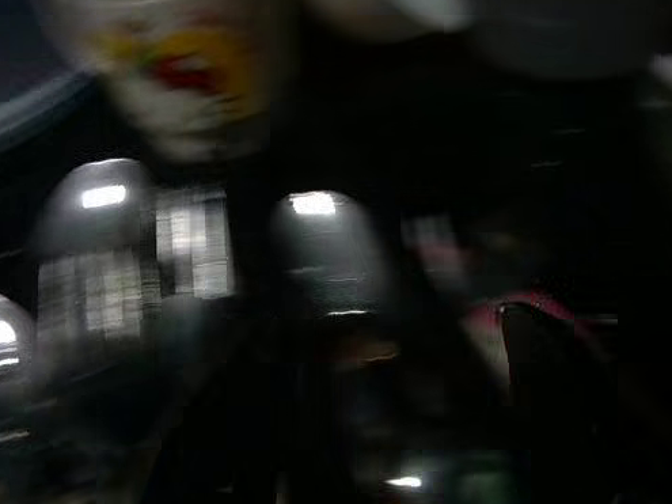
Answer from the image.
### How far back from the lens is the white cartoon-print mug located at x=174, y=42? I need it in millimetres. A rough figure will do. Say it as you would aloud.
Two hundred four millimetres.

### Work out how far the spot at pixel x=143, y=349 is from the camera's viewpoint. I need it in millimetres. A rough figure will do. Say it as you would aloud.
One hundred sixty-two millimetres.

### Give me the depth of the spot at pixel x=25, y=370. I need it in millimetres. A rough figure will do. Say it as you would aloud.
One hundred sixty-two millimetres.

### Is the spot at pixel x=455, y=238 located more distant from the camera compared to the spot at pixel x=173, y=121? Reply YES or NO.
NO.

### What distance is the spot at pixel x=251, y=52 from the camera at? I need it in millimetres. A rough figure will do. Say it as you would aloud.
Two hundred fifteen millimetres.

